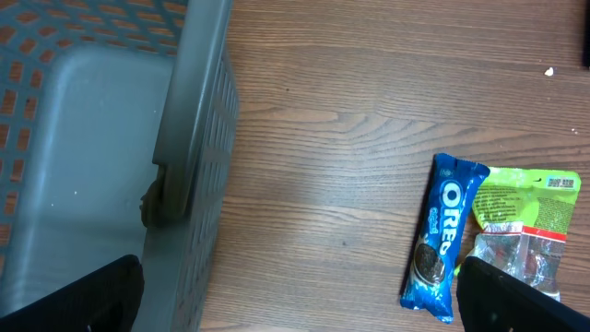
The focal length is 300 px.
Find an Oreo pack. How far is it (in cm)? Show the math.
Pixel: (459, 175)
Opposite edges: (426, 308), (463, 160)
Apparent size = √((463 - 426)² + (308 - 160)²) = 153 px
Physical size ≈ 18.7 cm
Distance = focal length × physical size / apparent size = 300 × 18.7 / 153 = 36.7 cm
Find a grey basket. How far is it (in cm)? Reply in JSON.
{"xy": [120, 96], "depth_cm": 38.2}
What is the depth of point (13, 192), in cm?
34.9
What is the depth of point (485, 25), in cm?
40.2
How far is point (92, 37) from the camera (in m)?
0.353
